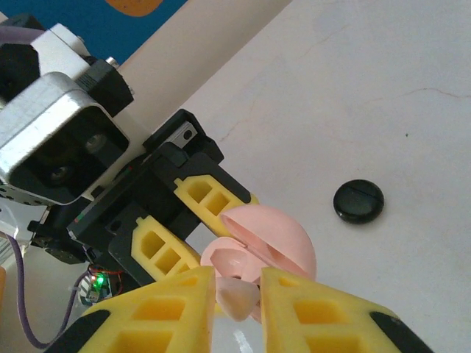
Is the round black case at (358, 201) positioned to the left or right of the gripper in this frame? Right.
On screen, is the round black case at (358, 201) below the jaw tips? No.
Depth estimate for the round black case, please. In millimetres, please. Around 294 mm.
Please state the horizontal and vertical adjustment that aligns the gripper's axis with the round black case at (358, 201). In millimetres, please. Right 124 mm, then down 83 mm.
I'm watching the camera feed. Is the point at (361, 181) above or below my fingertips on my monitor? Above.
